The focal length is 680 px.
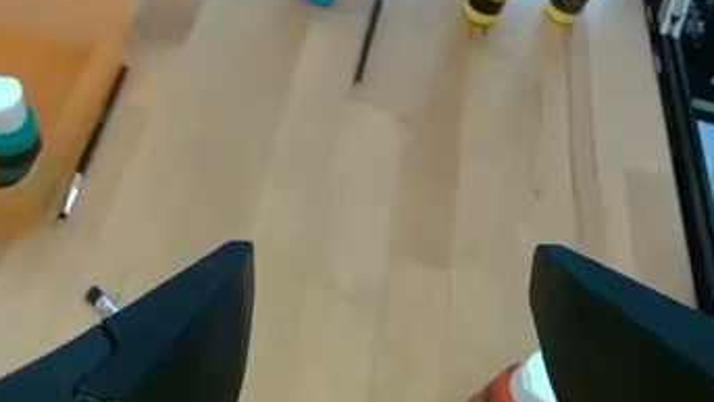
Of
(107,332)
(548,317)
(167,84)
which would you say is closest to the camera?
(107,332)

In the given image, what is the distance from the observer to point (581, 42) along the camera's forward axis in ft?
2.124

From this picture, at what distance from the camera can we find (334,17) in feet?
1.932

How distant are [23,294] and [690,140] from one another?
21.36 inches

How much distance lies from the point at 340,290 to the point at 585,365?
36.2 cm

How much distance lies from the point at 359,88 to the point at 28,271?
283 millimetres

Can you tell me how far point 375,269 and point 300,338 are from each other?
72 millimetres

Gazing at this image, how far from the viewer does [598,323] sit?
8.7 centimetres

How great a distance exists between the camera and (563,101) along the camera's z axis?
59.7 cm

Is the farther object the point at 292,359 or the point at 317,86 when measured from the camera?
the point at 317,86

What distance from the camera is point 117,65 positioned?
49.1 centimetres

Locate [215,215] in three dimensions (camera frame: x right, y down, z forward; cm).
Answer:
(-9.7, 0.9, 45.7)

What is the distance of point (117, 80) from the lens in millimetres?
498

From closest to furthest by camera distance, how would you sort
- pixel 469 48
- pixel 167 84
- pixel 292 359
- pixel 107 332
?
pixel 107 332
pixel 292 359
pixel 167 84
pixel 469 48

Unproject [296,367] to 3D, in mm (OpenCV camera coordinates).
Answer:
(-37, 100, 414)

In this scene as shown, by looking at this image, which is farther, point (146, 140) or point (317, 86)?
point (317, 86)

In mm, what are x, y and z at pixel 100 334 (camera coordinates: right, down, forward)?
(-28, 14, 72)

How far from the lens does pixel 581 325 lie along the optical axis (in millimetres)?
91

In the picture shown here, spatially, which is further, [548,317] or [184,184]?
[184,184]

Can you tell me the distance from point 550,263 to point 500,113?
0.486 metres

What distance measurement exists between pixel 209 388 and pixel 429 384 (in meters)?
0.363

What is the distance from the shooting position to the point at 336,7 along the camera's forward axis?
23.49 inches

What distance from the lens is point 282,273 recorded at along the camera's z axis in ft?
1.460
